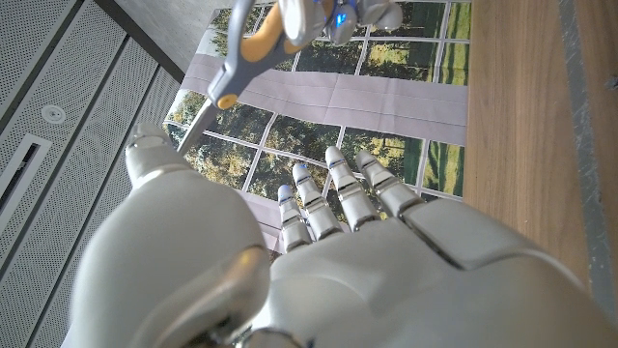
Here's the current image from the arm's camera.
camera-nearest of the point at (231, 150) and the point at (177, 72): the point at (231, 150)
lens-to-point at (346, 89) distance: 60.6cm
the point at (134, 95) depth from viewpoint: 123.3cm
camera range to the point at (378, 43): 63.0cm
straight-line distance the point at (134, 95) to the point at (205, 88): 88.2cm
